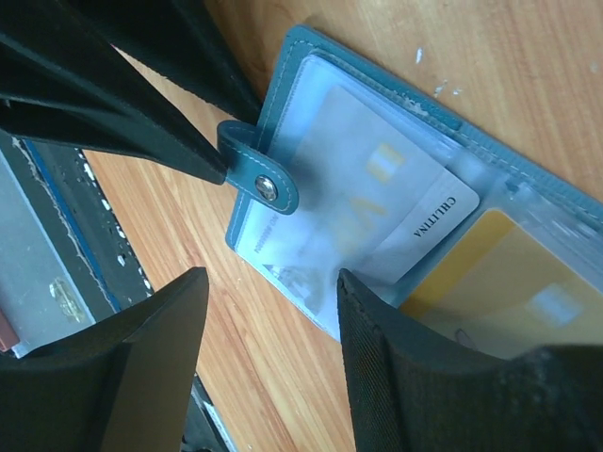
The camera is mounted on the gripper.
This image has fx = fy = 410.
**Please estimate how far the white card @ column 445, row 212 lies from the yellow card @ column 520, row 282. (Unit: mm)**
26 mm

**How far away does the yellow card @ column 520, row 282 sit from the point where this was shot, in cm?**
10.3 cm

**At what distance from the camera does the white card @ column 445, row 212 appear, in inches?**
4.5 in

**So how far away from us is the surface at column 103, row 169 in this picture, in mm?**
238 mm

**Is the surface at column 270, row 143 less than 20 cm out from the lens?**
yes

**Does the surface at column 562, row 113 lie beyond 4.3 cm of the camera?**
yes

